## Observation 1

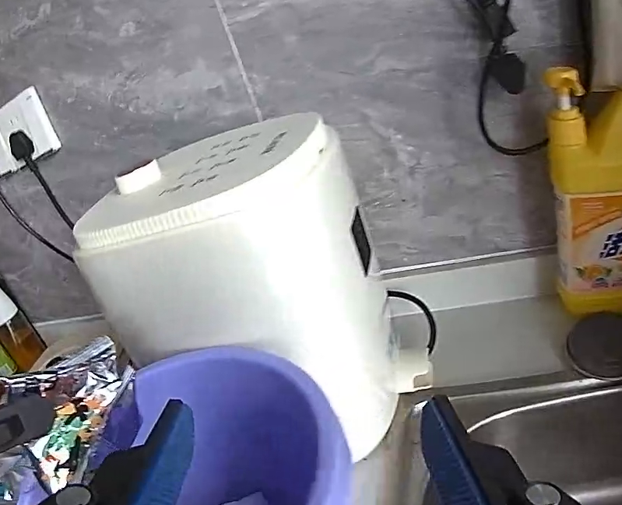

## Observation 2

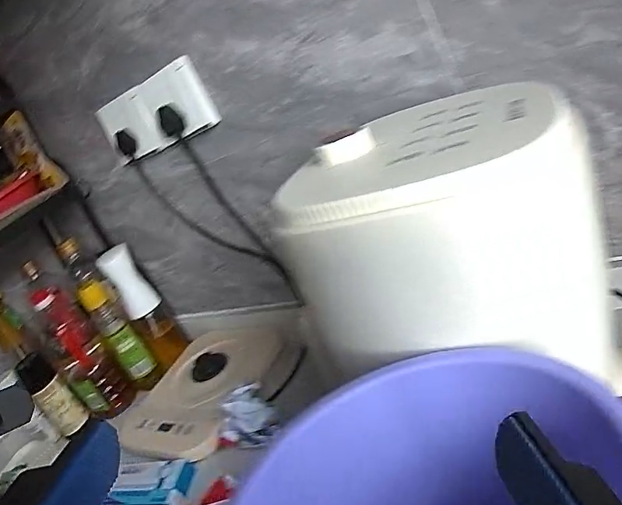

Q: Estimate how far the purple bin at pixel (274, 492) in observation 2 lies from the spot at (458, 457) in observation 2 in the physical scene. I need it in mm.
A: 113
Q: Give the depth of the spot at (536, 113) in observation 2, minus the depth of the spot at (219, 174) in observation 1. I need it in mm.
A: -61
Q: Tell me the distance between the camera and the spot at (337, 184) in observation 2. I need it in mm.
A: 272
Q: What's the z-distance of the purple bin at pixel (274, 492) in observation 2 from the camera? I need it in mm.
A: 223
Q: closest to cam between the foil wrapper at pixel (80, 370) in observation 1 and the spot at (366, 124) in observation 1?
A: foil wrapper at pixel (80, 370) in observation 1
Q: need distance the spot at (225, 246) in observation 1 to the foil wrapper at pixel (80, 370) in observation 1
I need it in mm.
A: 109
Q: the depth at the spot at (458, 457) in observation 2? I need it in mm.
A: 258
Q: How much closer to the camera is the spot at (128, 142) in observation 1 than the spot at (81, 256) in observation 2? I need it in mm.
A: 245
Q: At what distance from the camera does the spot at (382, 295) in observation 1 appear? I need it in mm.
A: 395
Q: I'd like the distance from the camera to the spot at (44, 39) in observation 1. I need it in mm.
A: 458
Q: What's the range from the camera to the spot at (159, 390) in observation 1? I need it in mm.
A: 296
